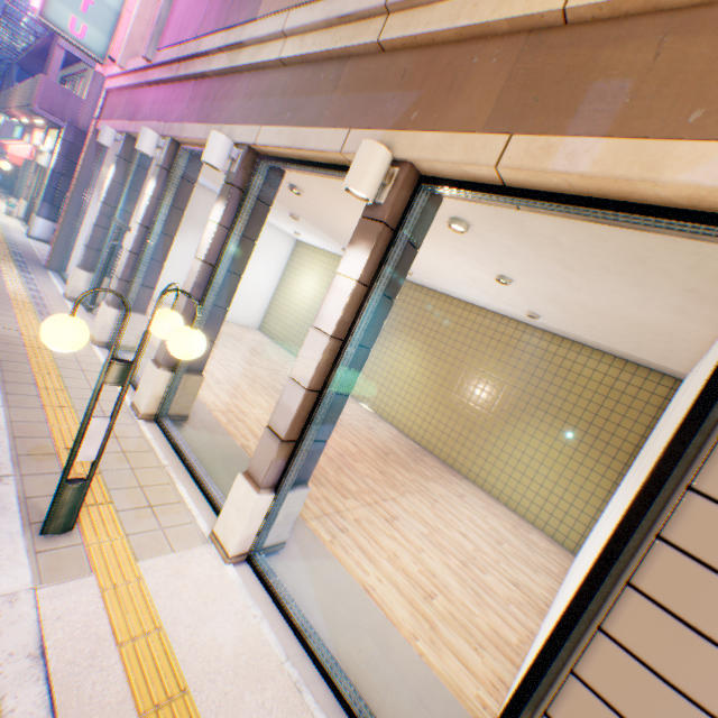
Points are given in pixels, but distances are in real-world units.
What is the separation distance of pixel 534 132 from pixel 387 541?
518cm

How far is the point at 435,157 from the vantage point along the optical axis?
2.97m

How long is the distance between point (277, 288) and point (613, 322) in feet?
43.1

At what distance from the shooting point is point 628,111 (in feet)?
7.16

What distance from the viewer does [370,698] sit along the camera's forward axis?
3.03m

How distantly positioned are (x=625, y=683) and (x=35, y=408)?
20.2 feet

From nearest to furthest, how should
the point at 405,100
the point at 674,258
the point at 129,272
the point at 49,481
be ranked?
the point at 674,258 < the point at 405,100 < the point at 49,481 < the point at 129,272

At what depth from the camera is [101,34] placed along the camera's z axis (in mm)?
8750

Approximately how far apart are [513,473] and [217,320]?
25.6ft

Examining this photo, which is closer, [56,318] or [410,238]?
[56,318]

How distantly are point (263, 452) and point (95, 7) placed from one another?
1173 centimetres

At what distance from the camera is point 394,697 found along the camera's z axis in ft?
10.3

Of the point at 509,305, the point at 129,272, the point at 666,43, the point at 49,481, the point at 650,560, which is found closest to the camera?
the point at 650,560

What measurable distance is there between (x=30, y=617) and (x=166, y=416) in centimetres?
339

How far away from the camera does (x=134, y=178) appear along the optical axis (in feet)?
29.0

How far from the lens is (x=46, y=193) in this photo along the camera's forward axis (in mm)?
13219

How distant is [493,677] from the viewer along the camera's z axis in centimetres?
382

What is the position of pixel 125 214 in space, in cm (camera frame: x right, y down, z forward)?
(-586, -361, 900)

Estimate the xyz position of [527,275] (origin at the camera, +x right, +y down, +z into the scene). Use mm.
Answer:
(2495, -1235, 5305)

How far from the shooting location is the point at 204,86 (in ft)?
20.0

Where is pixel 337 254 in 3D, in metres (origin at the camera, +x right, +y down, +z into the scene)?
(-0.84, -4.03, 13.80)

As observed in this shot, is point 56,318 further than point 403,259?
No

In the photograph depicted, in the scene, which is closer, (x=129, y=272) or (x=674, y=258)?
(x=674, y=258)
